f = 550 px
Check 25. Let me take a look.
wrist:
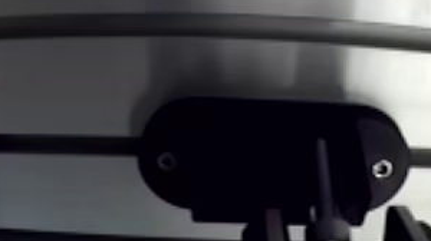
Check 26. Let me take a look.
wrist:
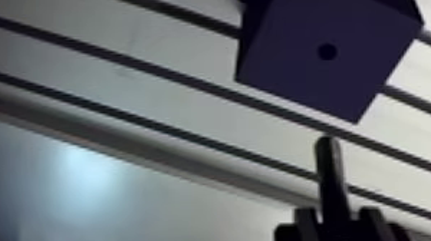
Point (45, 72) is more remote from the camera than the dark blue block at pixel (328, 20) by 13 centimeters.
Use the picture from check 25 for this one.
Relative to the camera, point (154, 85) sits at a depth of 20 centimeters.
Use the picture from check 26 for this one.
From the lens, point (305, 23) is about 27 centimeters away.
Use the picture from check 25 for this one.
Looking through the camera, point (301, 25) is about 20 centimeters away.
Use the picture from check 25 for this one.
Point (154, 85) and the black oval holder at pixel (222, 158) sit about 4 centimeters from each other.
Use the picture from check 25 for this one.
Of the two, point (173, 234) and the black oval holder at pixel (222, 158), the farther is point (173, 234).
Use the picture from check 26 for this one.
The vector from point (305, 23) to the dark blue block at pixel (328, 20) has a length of 1 centimeter.
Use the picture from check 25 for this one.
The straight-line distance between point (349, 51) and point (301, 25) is 2 centimeters.
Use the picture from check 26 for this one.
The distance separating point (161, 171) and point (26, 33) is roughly 15 centimeters.
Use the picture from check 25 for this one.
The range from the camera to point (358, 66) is 20 centimeters.
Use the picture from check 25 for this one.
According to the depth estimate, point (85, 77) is 20 centimeters from the camera.
